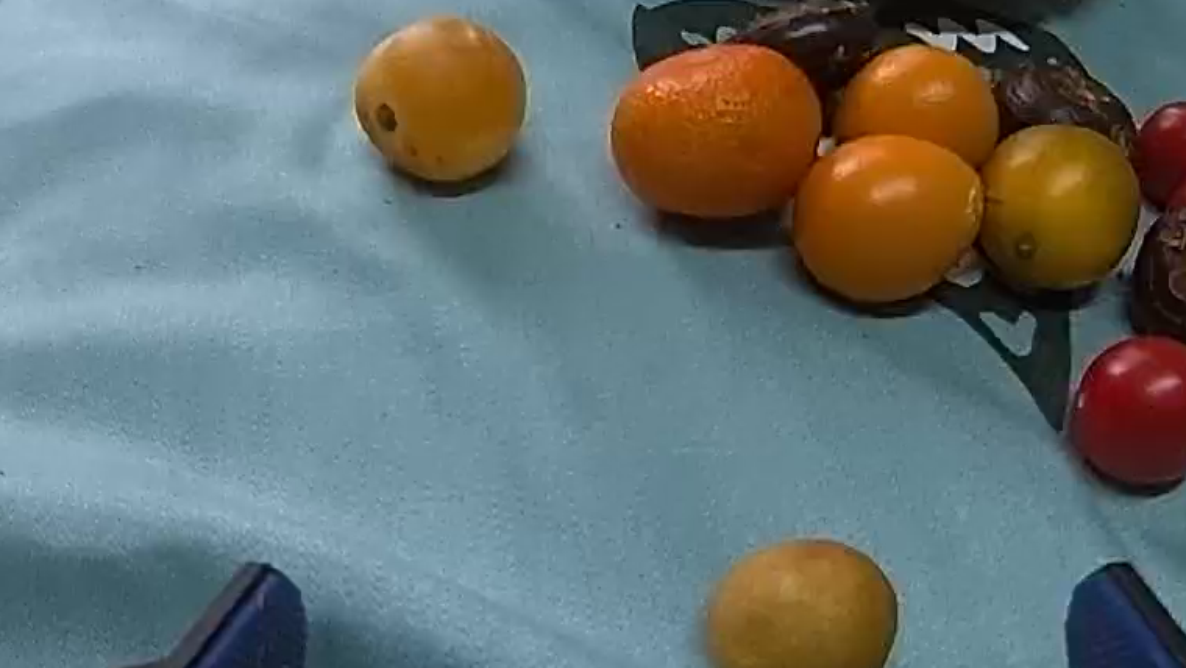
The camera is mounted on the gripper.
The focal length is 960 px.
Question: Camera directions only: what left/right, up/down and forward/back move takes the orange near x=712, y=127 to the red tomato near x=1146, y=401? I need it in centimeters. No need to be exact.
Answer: 8 centimetres right, then 5 centimetres down, then 3 centimetres back.

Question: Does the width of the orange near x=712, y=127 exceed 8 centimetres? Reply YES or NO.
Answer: NO.

